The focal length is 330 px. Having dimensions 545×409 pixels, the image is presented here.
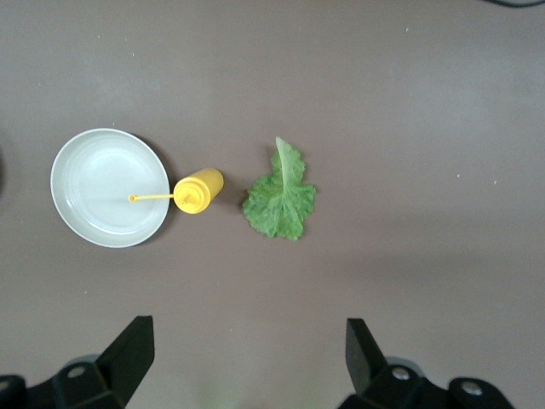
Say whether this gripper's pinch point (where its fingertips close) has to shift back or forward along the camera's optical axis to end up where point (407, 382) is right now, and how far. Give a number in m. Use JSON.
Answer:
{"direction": "back", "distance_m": 0.064}

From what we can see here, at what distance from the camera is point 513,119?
53.2cm

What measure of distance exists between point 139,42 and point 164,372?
59.6 centimetres

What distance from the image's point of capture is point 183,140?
54.6 cm

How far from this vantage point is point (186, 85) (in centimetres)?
52.8

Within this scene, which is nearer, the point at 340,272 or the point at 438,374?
the point at 340,272

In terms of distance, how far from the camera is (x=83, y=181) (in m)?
0.555

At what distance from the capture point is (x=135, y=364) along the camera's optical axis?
13.1 cm

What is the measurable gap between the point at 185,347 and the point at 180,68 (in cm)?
49.9

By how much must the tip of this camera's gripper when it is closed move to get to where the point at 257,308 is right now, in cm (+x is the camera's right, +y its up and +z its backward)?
(-2.1, -13.0, -44.2)

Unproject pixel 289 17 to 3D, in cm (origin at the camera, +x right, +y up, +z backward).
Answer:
(2.2, 29.1, -50.6)

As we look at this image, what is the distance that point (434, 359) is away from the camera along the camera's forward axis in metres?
0.622

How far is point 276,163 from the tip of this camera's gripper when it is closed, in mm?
401

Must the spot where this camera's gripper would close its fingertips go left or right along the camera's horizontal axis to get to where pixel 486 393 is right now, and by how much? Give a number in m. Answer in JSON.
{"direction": "right", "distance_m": 0.071}

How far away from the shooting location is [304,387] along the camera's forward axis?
2.095 ft

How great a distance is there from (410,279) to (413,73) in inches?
13.76

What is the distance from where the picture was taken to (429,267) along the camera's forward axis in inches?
23.03

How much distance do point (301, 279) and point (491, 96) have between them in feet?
1.431

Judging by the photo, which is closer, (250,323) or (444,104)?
(444,104)

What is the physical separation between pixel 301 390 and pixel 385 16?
67.8 centimetres

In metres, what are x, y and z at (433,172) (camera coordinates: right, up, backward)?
(0.268, 0.056, -0.551)

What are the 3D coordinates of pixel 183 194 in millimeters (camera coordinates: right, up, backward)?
(-114, 14, -411)

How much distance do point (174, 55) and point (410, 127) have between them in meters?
0.397

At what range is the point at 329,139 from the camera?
1.780 feet
